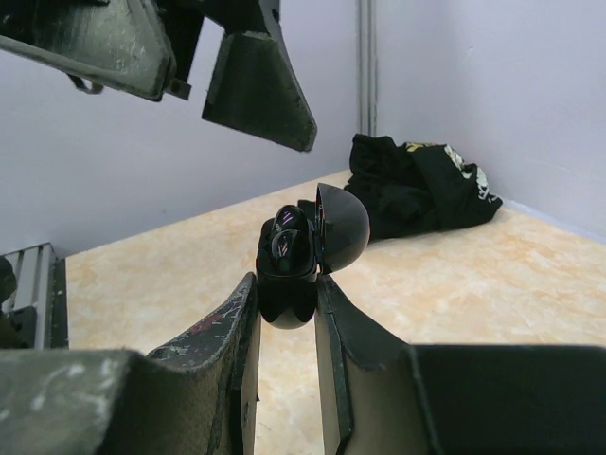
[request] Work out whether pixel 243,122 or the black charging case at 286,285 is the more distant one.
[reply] pixel 243,122
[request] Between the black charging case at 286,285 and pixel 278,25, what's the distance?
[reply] approximately 14.2 cm
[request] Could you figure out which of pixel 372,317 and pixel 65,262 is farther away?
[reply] pixel 65,262
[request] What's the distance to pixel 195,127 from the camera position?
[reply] approximately 73.1 cm
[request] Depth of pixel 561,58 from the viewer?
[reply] approximately 53.1 cm
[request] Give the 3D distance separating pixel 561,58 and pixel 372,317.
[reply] approximately 46.4 cm
